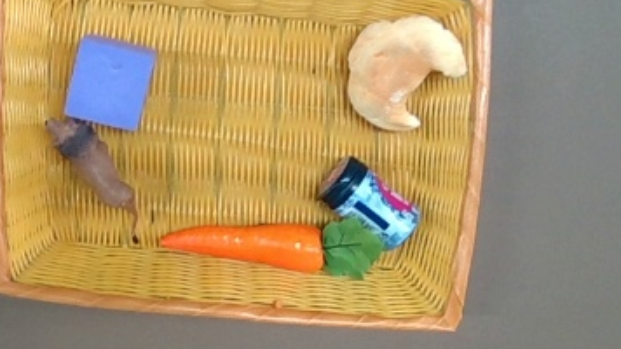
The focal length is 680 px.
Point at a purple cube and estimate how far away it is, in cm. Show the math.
Position in the image: (110, 82)
Edge pixels: (101, 122), (119, 42)
Size in the image = sqrt((119 - 101)^2 + (122 - 42)^2) = 82 px
Actual size: about 6.4 cm
Distance = focal length * actual size / size in the image = 680 * 6.4 / 82 = 53.1 cm
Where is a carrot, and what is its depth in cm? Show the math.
Position in the image: (285, 246)
Edge pixels: (168, 248), (321, 248)
Size in the image = 321 - 168 = 153 px
Actual size: about 13.5 cm
Distance = focal length * actual size / size in the image = 680 * 13.5 / 153 = 60.0 cm
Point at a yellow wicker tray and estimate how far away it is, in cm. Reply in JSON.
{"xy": [250, 117], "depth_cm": 59.5}
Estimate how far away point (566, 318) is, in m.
0.62
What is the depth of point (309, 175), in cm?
60.3
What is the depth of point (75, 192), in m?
0.60
